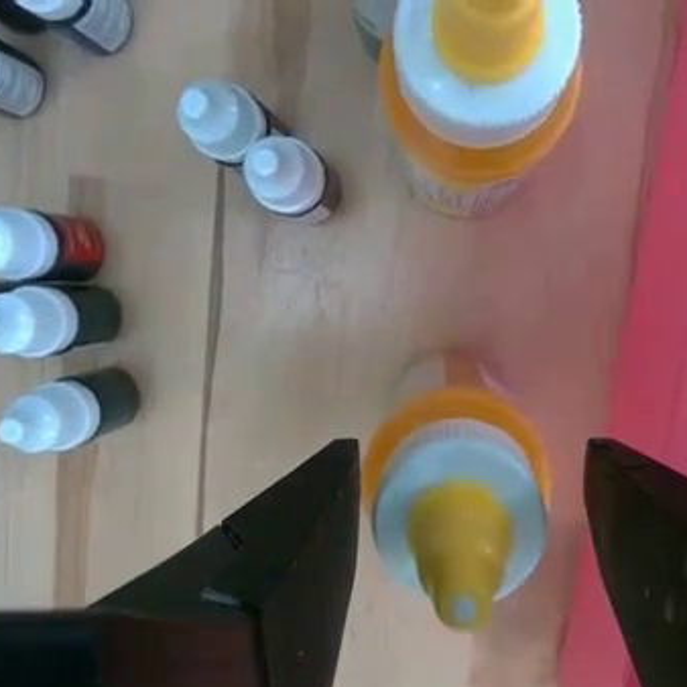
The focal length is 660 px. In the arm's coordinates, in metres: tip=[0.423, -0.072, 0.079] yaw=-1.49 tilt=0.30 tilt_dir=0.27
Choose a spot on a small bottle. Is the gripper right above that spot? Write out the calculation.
Small bottle: pixel (76, 407)
Going straight down, the gripper lands at: (487, 477)
Offset right in the picture ≈ -0.101 m
Offset up in the picture ≈ 0.004 m
Picture right, in the arm's axes = (cos(yaw), sin(yaw)) = (cos(-1.49), sin(-1.49)) = (0.081, -0.997)
Picture up, in the arm's axes = (-sin(yaw), cos(yaw)) = (0.997, 0.081)
Move = offset right * picture right + offset up * picture up = -0.101 * (0.081, -0.997) + 0.004 * (0.997, 0.081) = (-0.004, 0.101) m
New position = tip + move = (0.423, -0.072) + (-0.004, 0.101) = (0.419, 0.029) m
Length of the move = sqrt((-0.004)^2 + 0.101^2) = 0.101 m
Lined up (within 0.02 m)? 0.101 >= 0.02, so no
